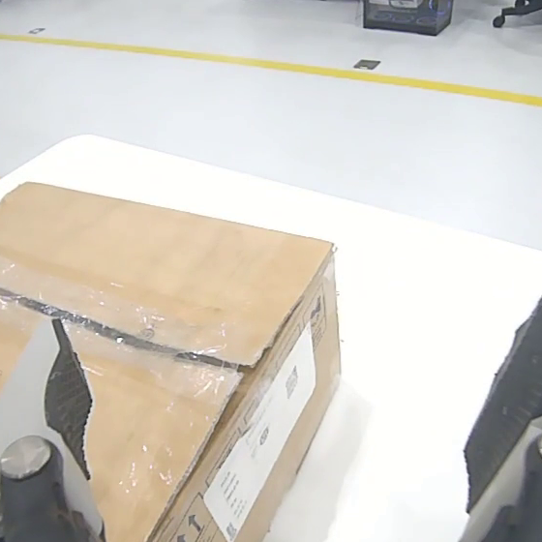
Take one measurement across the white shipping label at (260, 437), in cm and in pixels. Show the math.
Physical span ≈ 12.7 cm
Endpoints: (217, 521), (312, 341)
Apparent span = √((312 - 217)² + (521 - 341)²) = 204 px
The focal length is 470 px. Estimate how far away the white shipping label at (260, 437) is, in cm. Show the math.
Distance from the camera = focal length × physical span / apparent span = 470 × 12.7 / 204 = 29.3 cm
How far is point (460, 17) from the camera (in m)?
2.670
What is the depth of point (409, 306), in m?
0.485
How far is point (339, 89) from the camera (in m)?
2.201
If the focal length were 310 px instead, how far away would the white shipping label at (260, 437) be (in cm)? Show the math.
Distance from the camera = focal length × physical span / apparent span = 310 × 12.7 / 204 = 19.3 cm
